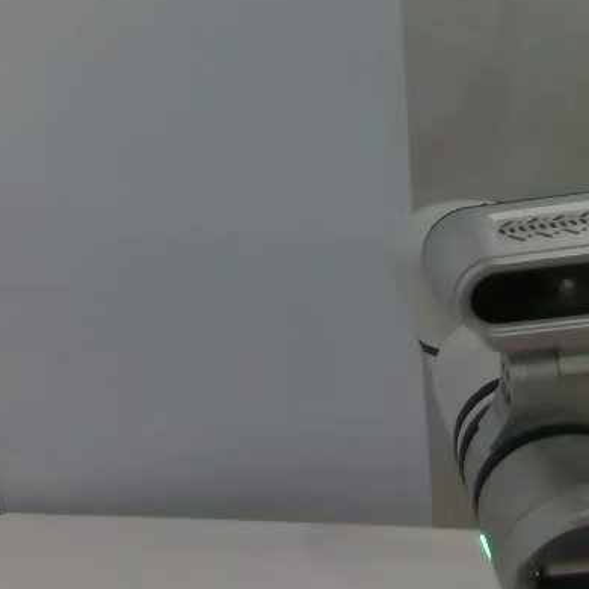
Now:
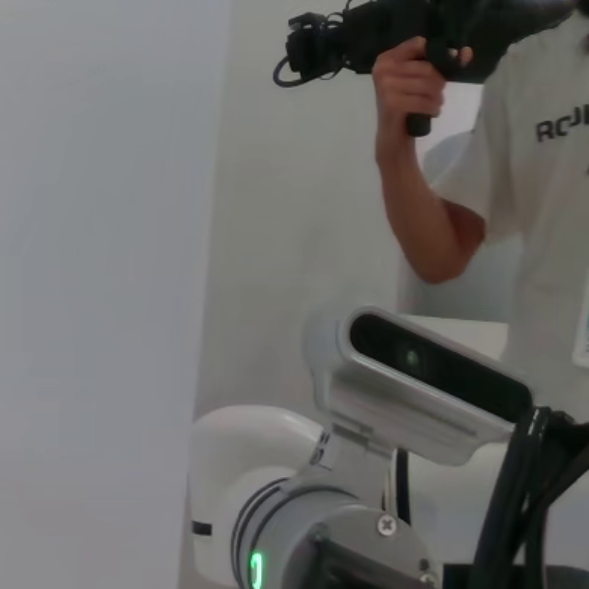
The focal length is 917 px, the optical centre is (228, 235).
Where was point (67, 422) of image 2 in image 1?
[276, 191]
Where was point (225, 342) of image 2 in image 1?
[446, 52]
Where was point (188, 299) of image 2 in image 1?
[384, 40]
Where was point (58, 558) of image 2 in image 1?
[292, 320]
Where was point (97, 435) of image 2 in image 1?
[309, 200]
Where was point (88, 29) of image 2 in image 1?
out of view
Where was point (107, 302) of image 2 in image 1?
[296, 60]
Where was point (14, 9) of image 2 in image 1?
out of view
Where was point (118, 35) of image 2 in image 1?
out of view
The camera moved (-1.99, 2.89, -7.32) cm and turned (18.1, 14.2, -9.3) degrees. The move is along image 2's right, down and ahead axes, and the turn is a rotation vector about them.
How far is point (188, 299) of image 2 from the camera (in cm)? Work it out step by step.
Match in image 1: (384, 40)
Lens distortion: small
Without the rotation = (384, 40) rotated by (-18.1, -14.2, 9.3) degrees = (159, 342)
Shift in y = 342 - 299 = 43 px
Pixels from centre = 342 - 235 = 107 px
Depth = (focal length * move down - pixels from centre * move ahead) / shift = (917 * 2.89 - 107 * (-7.32)) / 43 = (2650.13 - (-783.24)) / 43 = 3433.37 / 43 = 79.8 cm
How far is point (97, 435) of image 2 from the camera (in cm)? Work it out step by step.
Match in image 1: (309, 200)
Lens distortion: small
Without the rotation = (309, 200) rotated by (-18.1, -14.2, 9.3) degrees = (58, 493)
Shift in y = 493 - 435 = 58 px
Pixels from centre = 493 - 235 = 258 px
Depth = (focal length * move down - pixels from centre * move ahead) / shift = (917 * 2.89 - 258 * (-7.32)) / 58 = (2650.13 - (-1888.56)) / 58 = 4538.69 / 58 = 78.3 cm
